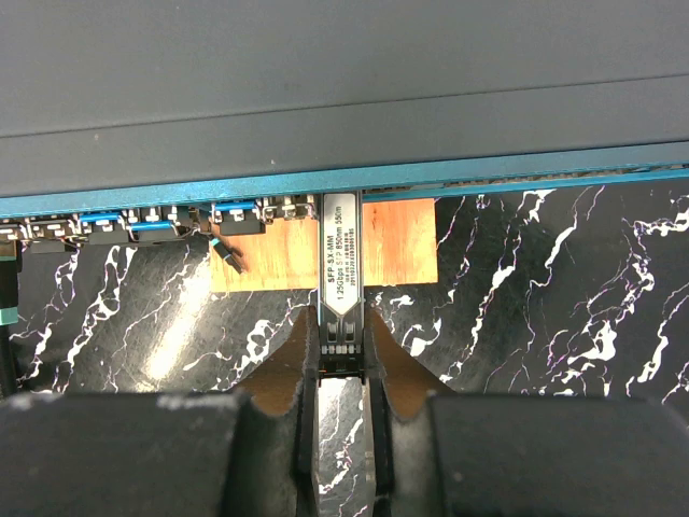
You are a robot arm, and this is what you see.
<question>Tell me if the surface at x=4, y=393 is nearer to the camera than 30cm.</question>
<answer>no</answer>
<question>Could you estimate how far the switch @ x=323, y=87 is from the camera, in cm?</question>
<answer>~10.4cm</answer>
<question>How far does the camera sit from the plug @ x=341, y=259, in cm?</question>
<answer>~12.5cm</answer>
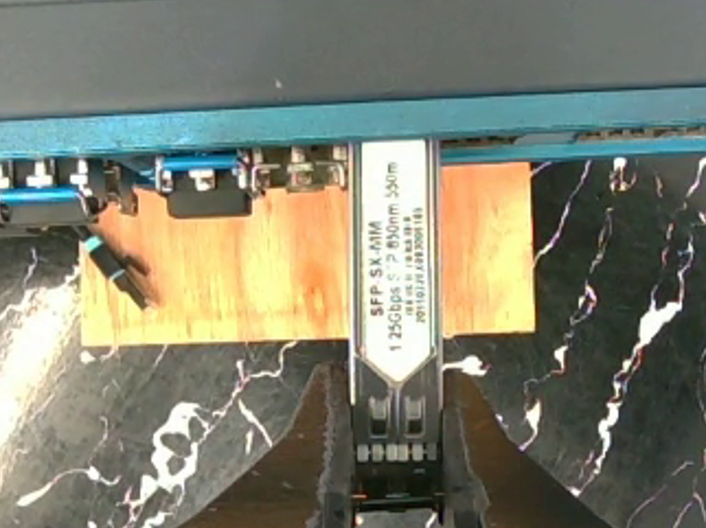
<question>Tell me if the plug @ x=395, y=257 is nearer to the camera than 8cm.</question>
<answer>no</answer>
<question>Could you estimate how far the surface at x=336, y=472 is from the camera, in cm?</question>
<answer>~9.9cm</answer>
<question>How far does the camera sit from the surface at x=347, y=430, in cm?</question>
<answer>~11.5cm</answer>
